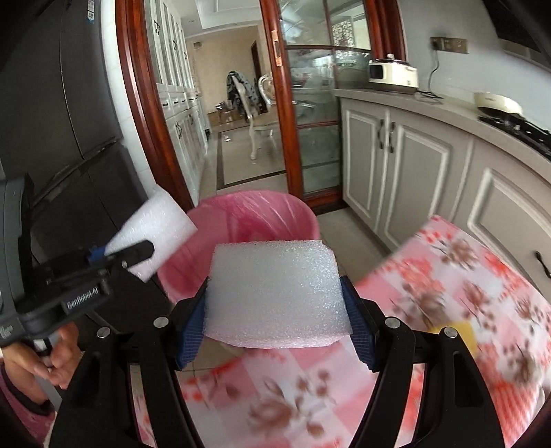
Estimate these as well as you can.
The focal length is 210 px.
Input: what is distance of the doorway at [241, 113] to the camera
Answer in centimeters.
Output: 220.2 cm
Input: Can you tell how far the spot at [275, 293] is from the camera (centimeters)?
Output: 10.0 cm
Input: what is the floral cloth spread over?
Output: The floral cloth is spread over the table.
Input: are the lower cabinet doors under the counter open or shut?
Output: The lower cabinet doors are shut.
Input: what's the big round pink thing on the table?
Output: It's a pink tub or bin.
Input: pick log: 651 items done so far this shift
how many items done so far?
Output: 651 items
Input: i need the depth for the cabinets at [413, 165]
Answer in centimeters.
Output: 62.4 cm
